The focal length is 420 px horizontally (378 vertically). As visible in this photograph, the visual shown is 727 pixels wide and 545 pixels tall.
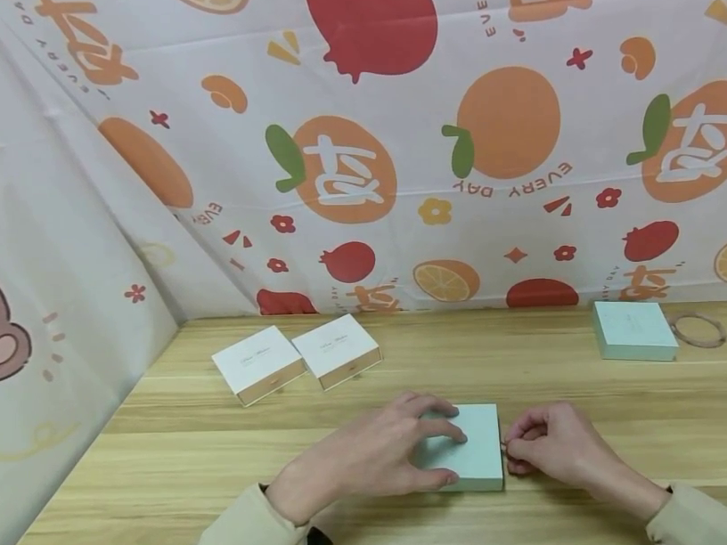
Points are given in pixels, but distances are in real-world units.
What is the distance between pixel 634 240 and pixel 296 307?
517 mm

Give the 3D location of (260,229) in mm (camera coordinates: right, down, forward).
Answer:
(-131, -62, 582)

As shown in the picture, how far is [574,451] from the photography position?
35.9 centimetres

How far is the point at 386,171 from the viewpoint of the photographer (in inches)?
19.49

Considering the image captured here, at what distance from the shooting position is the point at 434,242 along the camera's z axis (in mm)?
562

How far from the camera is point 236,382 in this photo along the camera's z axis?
56.6 cm

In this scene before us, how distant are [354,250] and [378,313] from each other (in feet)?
0.501

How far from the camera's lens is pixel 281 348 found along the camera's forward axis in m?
0.603

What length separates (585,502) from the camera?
394 mm

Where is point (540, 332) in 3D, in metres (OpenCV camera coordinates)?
(0.262, 0.101, 0.595)

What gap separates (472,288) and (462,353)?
0.353 feet

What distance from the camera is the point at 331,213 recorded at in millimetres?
548

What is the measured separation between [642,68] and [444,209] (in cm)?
26.4

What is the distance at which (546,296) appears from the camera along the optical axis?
24.16 inches

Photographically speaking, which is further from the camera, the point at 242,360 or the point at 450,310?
the point at 450,310

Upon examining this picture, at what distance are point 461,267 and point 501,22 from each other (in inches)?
13.25

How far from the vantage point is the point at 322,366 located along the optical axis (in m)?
0.565

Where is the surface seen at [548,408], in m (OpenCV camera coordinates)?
(0.190, 0.158, 0.413)

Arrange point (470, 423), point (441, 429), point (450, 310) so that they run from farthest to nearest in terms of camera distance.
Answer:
point (450, 310) > point (470, 423) > point (441, 429)

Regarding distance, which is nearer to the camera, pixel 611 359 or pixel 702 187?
pixel 702 187

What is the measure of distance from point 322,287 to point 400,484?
1.106ft

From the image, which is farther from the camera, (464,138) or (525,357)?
(525,357)

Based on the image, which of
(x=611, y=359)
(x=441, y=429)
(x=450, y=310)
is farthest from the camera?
(x=450, y=310)
